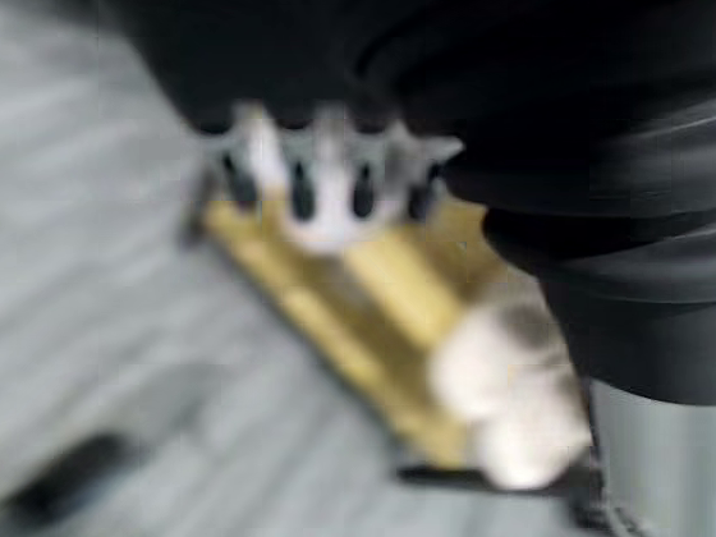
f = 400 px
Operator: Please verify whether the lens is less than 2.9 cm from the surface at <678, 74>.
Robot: No.
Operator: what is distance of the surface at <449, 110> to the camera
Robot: Roughly 7.6 cm.
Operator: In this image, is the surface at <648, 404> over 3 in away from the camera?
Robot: Yes.
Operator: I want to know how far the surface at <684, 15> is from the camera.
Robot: Roughly 6.2 cm.
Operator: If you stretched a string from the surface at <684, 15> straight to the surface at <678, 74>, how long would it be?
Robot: Roughly 0.9 cm.
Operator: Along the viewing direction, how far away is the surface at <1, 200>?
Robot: Roughly 57.2 cm.
